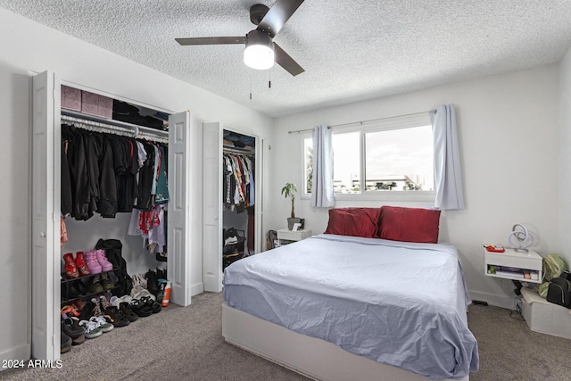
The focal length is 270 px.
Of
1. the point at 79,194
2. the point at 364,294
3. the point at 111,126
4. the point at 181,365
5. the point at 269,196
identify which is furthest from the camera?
the point at 269,196

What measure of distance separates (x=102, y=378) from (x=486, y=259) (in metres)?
3.50

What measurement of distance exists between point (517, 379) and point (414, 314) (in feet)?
3.73

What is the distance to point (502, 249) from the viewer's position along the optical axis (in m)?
2.87

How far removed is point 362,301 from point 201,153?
2.81m

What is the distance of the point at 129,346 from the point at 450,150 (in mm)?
3898

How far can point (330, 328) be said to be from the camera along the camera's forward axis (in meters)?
1.76

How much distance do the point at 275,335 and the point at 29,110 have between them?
2.64 metres

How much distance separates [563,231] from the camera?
8.96ft

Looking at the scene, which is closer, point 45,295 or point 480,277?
point 45,295

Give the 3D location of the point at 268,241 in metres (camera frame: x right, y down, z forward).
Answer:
(-0.30, 0.86, 4.66)

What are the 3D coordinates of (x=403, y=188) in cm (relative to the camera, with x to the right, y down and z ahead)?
(164, -2, 381)

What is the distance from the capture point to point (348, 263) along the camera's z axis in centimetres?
232

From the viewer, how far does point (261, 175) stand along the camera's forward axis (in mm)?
4531

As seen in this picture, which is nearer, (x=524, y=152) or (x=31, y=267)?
(x=31, y=267)

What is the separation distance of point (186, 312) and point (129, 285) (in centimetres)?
77

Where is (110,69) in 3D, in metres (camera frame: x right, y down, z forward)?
(-1.75, -1.21, 2.74)

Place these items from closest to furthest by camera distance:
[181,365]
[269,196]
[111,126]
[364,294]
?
[364,294]
[181,365]
[111,126]
[269,196]

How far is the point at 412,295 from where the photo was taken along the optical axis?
63.2 inches

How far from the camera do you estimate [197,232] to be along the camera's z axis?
362 cm

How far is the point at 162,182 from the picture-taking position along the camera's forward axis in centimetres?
326

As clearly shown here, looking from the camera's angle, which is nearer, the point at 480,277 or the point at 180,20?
the point at 180,20

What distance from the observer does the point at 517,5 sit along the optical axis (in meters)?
2.01
